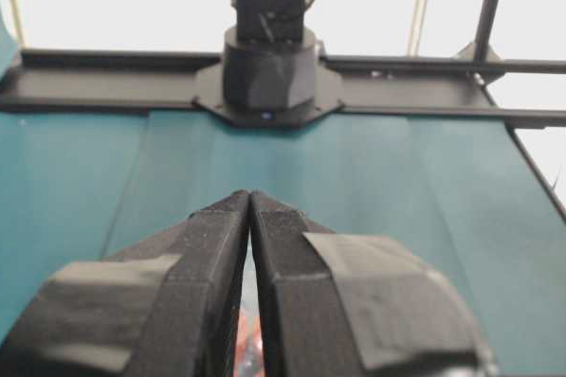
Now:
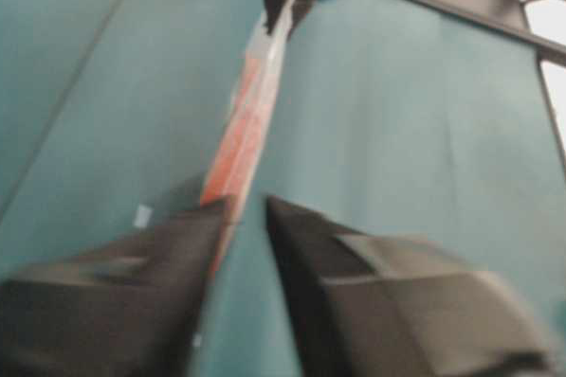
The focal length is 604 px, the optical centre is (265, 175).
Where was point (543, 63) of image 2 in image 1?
[516, 130]
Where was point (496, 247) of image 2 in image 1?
[514, 302]
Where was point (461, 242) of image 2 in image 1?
[479, 307]
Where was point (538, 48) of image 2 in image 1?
[506, 119]
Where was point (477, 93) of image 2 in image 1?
[459, 172]
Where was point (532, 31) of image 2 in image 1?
[498, 106]
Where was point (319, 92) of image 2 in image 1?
[313, 211]
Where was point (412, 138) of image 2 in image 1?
[409, 227]
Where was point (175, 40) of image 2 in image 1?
[176, 204]
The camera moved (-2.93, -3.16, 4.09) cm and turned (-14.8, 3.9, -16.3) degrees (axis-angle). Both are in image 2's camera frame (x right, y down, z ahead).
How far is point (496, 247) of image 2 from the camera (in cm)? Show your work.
In image 1: (514, 302)
Lens distortion: small
Corrected for the turn = (514, 302) rotated by (14.8, -3.9, 16.3) degrees = (439, 200)
Disparity in x = 439 - 496 = -57 px
Pixels from centre = 439 - 265 = 174 px
Depth = (focal length * move right - pixels from centre * move ahead) / disparity = (604 * (-2.93) - 174 * 4.09) / (-57) = (-1769.72 - 711.66) / (-57) = -2481.38 / (-57) = 43.5 cm
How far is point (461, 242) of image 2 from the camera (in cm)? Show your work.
In image 1: (479, 307)
Lens distortion: small
Corrected for the turn = (479, 307) rotated by (14.8, -3.9, 16.3) degrees = (406, 196)
Disparity in x = 406 - 461 = -55 px
Pixels from centre = 406 - 265 = 141 px
Depth = (focal length * move right - pixels from centre * move ahead) / disparity = (604 * (-2.93) - 141 * 4.09) / (-55) = (-1769.72 - 576.69) / (-55) = -2346.41 / (-55) = 42.7 cm
